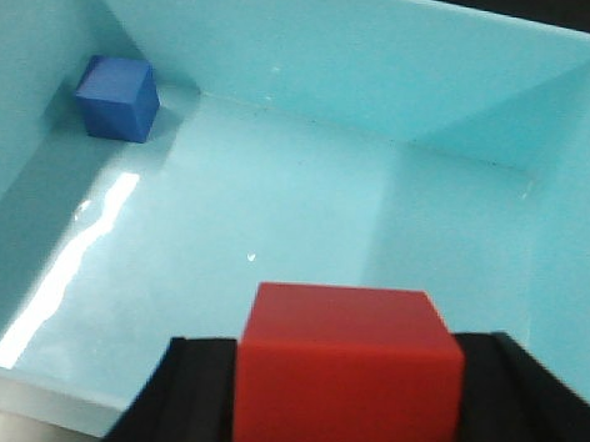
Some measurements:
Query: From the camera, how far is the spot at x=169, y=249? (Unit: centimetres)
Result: 34.6
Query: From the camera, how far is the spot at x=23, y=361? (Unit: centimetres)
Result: 31.0
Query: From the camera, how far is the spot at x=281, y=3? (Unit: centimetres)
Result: 34.0
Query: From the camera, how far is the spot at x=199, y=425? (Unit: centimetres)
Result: 8.6
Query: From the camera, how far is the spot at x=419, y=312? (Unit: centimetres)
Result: 10.7
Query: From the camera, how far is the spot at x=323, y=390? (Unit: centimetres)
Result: 9.1
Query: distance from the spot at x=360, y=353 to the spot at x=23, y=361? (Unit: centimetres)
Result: 26.5
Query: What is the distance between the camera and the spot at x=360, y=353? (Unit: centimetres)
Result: 8.9
